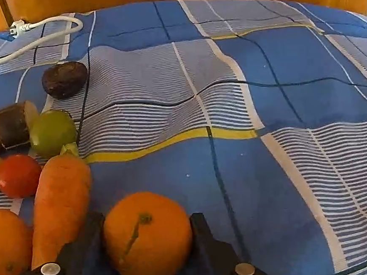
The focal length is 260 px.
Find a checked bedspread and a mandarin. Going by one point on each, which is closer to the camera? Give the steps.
Checked bedspread: pixel (320, 131), depth ≈ 15.3 cm
Mandarin: pixel (147, 236), depth ≈ 9.5 cm
Comparison: 9.5 < 15.3
Closer to the camera: mandarin
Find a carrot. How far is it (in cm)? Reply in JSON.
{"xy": [62, 206], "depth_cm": 11.6}
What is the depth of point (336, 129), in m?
0.152
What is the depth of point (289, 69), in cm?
20.5
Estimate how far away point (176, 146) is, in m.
0.161
